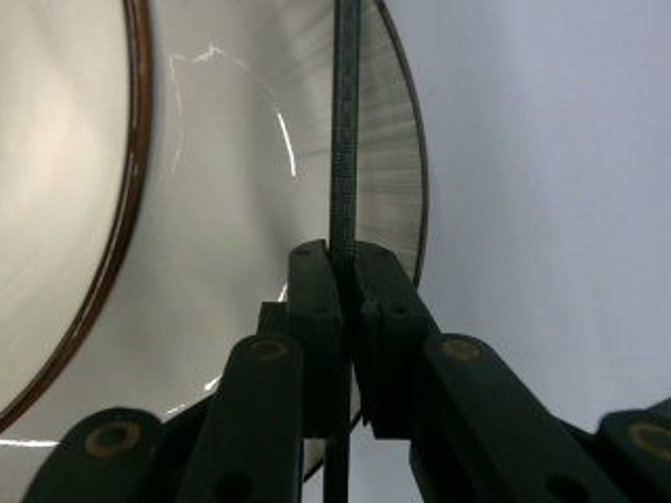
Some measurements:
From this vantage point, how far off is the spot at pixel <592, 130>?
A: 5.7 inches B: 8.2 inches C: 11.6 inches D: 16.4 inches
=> A: 5.7 inches
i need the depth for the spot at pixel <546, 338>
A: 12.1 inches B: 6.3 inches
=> B: 6.3 inches
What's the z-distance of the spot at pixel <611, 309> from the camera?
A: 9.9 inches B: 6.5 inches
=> B: 6.5 inches
